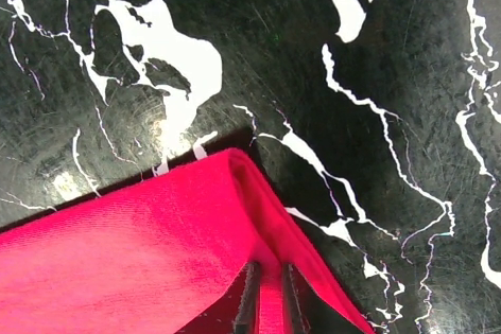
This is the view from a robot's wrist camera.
Relative to my fingers, the crimson fabric near x=116, y=268 is on my left.
